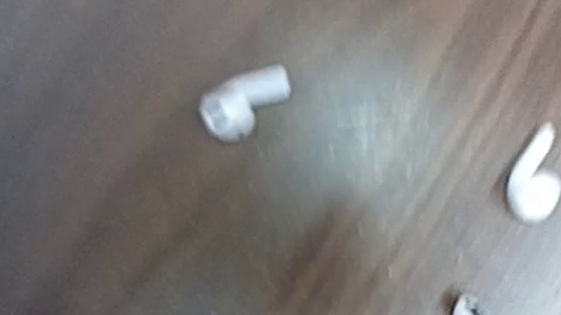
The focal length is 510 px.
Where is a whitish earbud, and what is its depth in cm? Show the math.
Pixel: (533, 191)
Edges: (534, 135), (534, 222)
Size in the image = 222 − 135 = 87 px
Real size ≈ 3.1 cm
Depth = focal length × real size ÷ size in the image = 510 × 3.1 ÷ 87 = 18.2 cm
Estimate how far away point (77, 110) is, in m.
0.172
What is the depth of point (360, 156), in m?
0.172
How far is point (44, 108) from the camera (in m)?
0.173
